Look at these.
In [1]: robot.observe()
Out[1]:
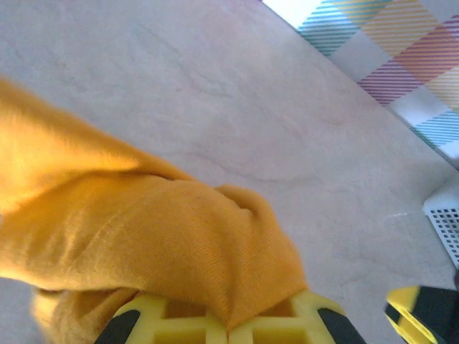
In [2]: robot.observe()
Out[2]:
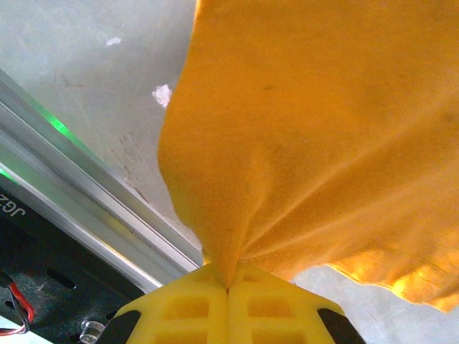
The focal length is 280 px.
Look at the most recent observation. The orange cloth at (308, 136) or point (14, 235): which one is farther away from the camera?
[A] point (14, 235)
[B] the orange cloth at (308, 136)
A

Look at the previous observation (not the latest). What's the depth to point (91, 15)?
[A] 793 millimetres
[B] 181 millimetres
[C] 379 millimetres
C

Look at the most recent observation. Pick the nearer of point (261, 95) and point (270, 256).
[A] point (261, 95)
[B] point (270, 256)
A

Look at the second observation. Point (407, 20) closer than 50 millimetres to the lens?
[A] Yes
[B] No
B

